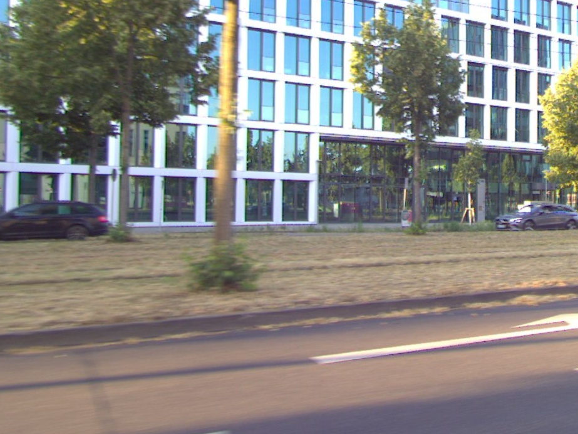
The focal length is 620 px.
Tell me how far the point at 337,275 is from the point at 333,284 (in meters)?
1.20

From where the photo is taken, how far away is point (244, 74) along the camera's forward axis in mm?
43860

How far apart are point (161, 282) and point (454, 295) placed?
4223mm

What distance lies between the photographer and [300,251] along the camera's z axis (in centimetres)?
1469

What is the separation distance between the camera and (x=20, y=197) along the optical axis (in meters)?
39.9

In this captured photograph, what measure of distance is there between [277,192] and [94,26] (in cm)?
2769

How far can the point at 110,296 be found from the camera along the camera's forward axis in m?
7.76

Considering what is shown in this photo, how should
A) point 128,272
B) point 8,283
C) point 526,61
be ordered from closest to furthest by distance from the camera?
point 8,283
point 128,272
point 526,61

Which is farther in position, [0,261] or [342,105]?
[342,105]

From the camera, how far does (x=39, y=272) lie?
11083 millimetres

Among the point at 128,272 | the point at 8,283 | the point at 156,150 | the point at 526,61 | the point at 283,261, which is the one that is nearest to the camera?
the point at 8,283

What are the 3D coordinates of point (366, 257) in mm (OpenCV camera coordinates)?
(1641, 826, 13004)

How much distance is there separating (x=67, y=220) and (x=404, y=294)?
18.1 m

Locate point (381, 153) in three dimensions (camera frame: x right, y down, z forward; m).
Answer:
(9.66, -6.37, 63.46)

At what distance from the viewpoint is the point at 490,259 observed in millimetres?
12319

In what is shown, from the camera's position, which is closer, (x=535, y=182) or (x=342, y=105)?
(x=342, y=105)

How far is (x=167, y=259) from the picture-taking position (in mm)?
13188

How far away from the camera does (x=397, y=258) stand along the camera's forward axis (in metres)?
12.8

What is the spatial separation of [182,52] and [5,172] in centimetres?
2441

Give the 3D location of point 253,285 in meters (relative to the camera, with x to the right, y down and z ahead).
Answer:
(-0.43, 0.84, 8.26)

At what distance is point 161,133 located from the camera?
138ft

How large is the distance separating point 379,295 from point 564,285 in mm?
3122

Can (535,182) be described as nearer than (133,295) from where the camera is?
No
